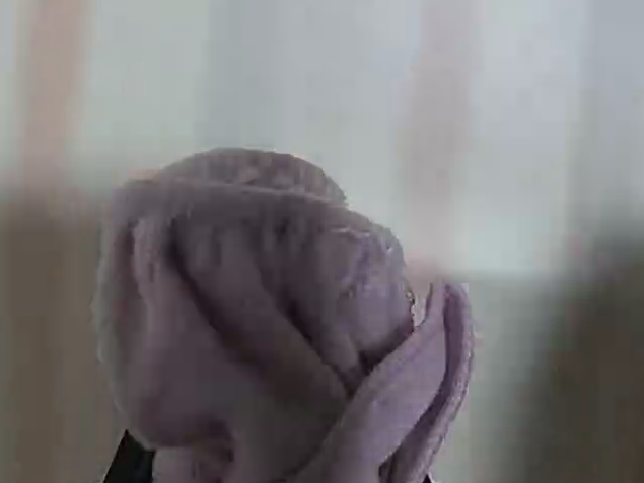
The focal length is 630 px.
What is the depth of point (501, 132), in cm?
12.6
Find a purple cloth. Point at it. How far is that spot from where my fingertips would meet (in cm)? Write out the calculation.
Where the fingertips would meet: at (268, 426), depth ≈ 13.1 cm
Purple cloth: at (266, 352), depth ≈ 8.0 cm
Ahead = object depth − fingertip depth = 8.0 − 13.1 = -5.1 cm
Right of the fingertips ≈ 0.0 cm
Down from the fingertips ≈ -2.3 cm
Distance = √(ahead² + right² + down²) = √((-5.1)² + 0.0² + (-2.3)²) = 5.6 cm
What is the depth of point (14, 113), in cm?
12.2
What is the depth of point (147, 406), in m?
0.081
